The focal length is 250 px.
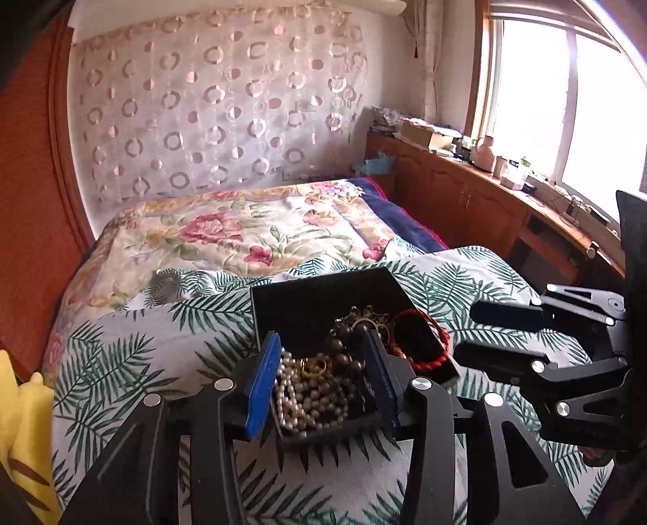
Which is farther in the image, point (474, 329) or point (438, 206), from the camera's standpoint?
point (438, 206)

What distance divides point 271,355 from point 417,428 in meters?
0.07

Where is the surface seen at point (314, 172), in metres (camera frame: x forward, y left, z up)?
(1.968, 0.071, 0.865)

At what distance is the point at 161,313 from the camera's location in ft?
0.78

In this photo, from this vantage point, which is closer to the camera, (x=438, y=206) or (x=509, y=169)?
(x=509, y=169)

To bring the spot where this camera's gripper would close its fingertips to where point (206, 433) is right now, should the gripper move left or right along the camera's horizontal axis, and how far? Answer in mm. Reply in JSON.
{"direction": "left", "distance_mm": 32}

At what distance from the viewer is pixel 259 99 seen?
1444 mm

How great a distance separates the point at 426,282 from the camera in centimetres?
30.6

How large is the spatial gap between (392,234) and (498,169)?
95.2 cm

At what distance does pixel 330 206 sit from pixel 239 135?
42.41 inches

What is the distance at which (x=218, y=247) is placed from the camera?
2.667ft

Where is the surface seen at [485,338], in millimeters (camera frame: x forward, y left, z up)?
(237, -189, -74)

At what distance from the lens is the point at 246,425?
65mm

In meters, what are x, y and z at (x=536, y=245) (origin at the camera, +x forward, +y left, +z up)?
(0.880, -1.046, 0.146)

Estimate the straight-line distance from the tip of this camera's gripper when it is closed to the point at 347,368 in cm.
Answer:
6.3

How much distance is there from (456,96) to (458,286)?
1.97 m

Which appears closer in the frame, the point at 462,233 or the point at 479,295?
the point at 479,295

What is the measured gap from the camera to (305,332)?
0.23 meters

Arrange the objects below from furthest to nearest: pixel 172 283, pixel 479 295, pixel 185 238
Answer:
pixel 185 238 → pixel 172 283 → pixel 479 295

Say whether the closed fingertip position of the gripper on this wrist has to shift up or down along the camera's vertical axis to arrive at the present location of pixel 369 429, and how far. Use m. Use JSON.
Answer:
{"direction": "down", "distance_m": 0.077}

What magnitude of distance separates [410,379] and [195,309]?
0.24 meters

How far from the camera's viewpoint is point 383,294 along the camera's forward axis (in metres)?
0.23

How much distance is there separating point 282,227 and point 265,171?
113.2 cm

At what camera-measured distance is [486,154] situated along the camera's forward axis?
3.906 feet

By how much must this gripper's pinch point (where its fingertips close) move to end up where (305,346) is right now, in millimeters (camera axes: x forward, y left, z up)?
(94, 17, -31)

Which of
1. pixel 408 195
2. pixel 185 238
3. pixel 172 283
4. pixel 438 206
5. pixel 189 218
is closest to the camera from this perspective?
pixel 172 283

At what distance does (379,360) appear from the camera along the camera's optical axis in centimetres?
9.5
